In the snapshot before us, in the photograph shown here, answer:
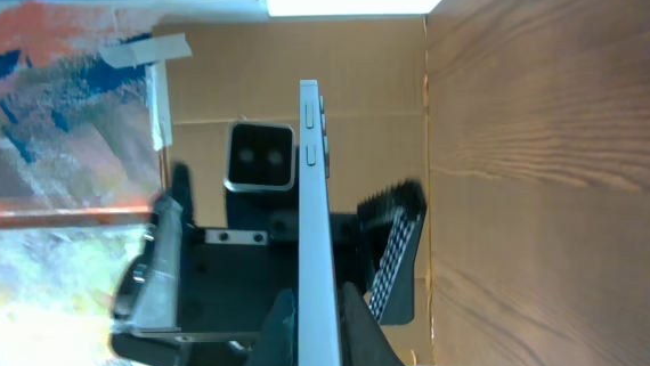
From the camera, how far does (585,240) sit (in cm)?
41.0

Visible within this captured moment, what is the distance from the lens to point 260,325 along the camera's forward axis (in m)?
0.173

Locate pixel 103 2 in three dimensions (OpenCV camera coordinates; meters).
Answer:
(-0.481, -0.391, 0.769)

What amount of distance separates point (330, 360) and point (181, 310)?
0.122 m

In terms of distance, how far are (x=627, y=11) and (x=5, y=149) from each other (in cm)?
108.5

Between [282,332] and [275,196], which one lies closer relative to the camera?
[282,332]

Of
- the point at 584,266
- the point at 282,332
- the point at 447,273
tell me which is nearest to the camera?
the point at 282,332

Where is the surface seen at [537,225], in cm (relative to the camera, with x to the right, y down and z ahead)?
(27.2, 5.4, 48.7)

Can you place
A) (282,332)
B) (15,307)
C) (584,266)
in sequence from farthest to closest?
(15,307), (584,266), (282,332)

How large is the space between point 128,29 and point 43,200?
0.429m

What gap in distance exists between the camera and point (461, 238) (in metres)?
0.699

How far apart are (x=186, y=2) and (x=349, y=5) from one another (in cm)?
35.0

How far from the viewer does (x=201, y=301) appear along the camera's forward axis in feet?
0.569

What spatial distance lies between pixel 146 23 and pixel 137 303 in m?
0.810

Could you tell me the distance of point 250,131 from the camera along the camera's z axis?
0.756 feet

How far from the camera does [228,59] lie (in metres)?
0.799

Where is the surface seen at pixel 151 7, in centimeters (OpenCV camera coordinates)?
(-37.7, -38.1, 77.6)

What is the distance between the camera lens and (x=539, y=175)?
1.566ft

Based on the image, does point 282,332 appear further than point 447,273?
No

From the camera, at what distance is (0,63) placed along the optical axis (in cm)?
76.5

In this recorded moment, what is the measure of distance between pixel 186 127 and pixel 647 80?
0.757 metres

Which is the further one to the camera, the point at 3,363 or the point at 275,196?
the point at 3,363

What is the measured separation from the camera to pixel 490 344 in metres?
0.611
